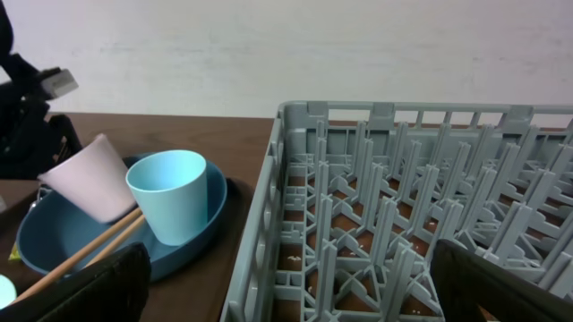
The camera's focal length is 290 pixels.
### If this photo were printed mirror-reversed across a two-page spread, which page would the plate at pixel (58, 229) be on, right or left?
right

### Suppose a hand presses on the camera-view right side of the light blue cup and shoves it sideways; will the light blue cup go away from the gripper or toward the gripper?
away from the gripper

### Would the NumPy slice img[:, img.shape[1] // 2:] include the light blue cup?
no

